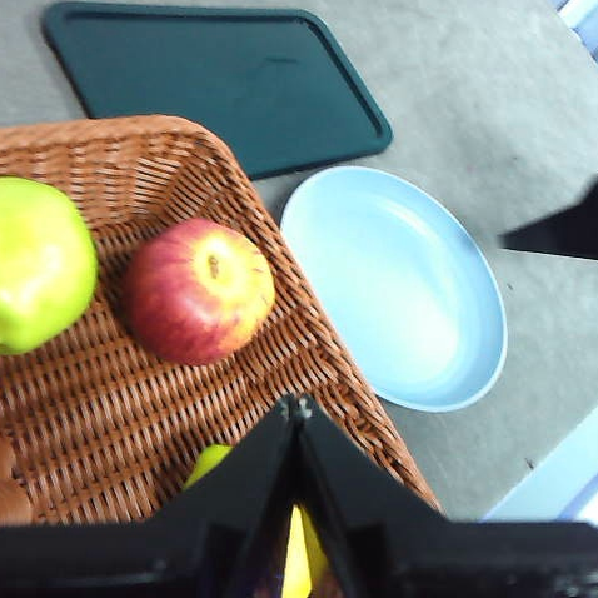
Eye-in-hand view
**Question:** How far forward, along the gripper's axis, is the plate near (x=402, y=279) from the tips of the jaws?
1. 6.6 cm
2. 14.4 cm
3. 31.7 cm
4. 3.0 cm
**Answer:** 3. 31.7 cm

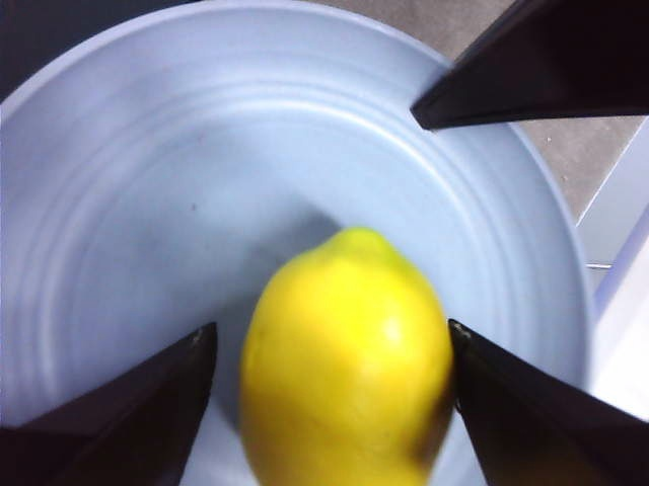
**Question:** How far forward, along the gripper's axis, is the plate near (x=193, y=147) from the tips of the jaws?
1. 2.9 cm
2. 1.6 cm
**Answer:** 1. 2.9 cm

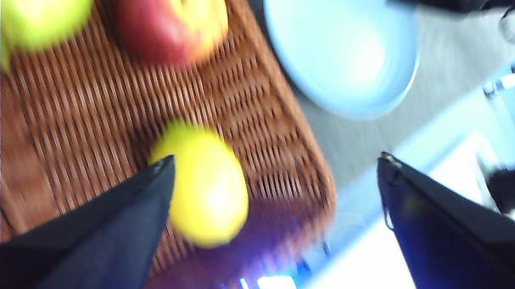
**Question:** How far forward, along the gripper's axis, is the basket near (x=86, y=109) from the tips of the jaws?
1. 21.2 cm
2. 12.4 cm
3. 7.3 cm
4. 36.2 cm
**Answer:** 2. 12.4 cm

